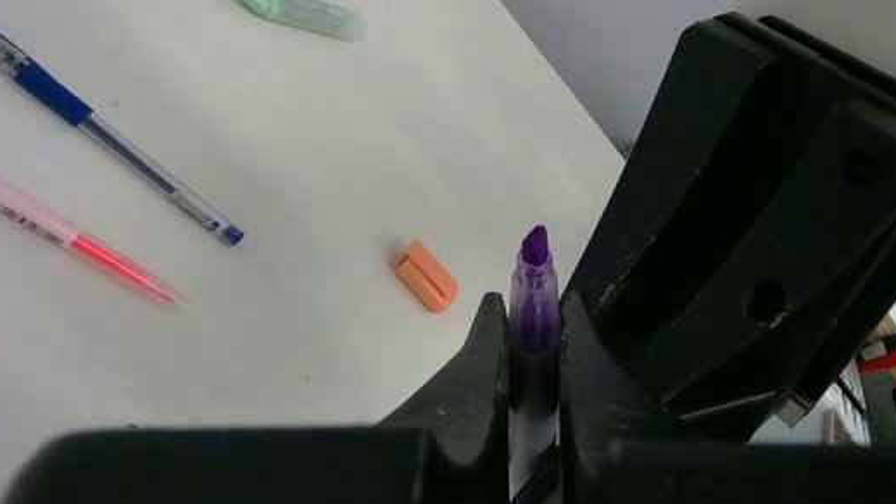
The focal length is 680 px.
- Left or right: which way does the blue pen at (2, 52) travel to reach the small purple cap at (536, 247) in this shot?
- Right.
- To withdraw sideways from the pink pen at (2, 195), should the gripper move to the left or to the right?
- Right.
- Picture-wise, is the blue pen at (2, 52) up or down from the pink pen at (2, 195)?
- Up.
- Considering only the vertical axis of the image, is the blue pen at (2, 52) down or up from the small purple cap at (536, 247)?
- Up.
